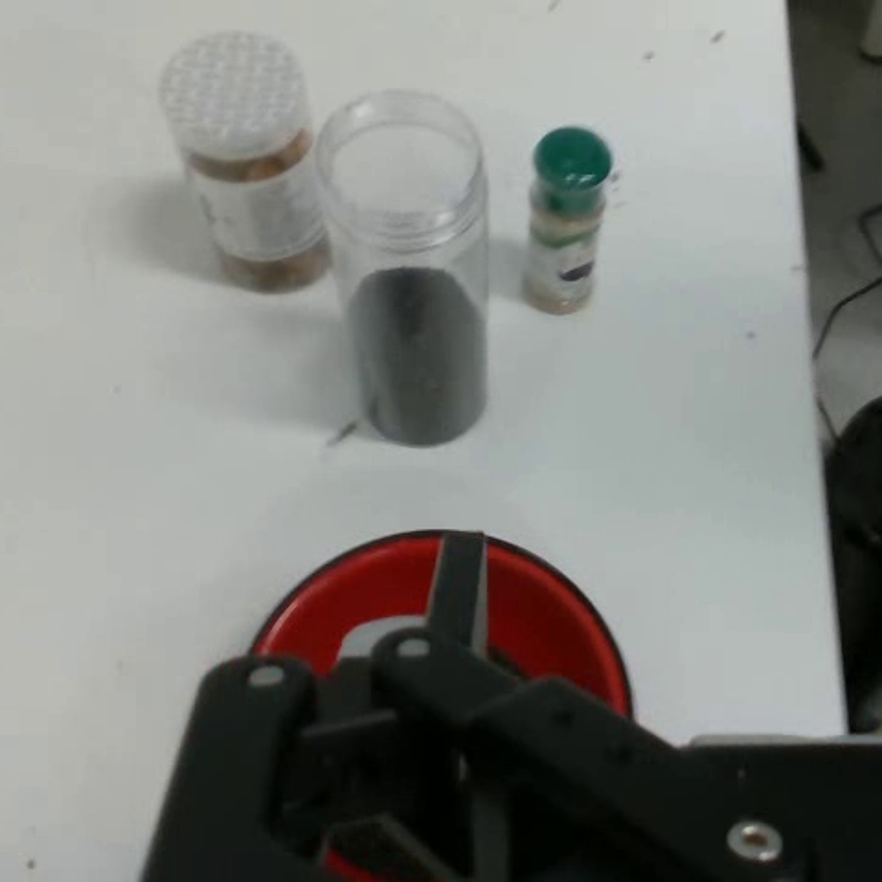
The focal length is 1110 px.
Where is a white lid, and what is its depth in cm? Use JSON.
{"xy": [230, 87], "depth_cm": 50.0}
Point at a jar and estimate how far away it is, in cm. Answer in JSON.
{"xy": [403, 179], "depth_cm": 42.3}
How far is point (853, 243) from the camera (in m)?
1.314
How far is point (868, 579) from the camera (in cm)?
94.8
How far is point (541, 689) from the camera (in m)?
0.120
